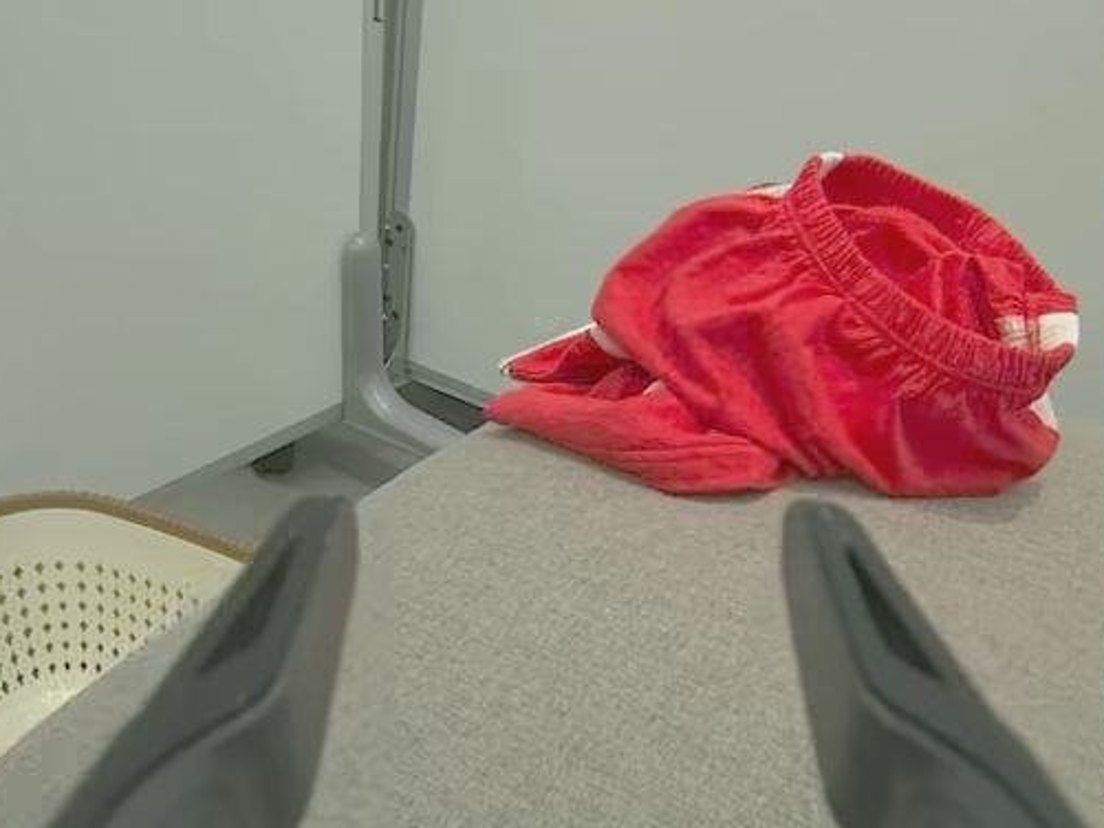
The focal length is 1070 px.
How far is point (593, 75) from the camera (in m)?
0.932
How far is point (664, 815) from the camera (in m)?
0.278
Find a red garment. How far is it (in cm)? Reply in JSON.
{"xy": [834, 327], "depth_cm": 41.9}
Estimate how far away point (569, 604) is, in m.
0.350
